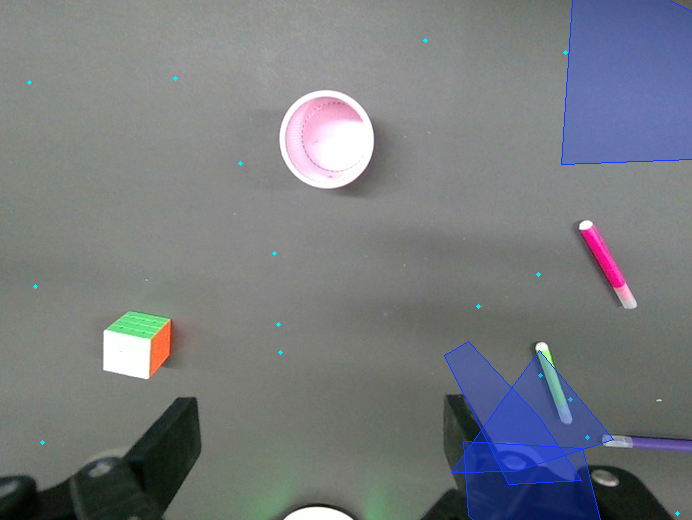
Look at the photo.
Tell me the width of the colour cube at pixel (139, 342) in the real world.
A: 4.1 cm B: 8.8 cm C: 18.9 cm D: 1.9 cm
B: 8.8 cm
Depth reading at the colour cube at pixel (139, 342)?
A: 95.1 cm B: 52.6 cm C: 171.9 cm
B: 52.6 cm
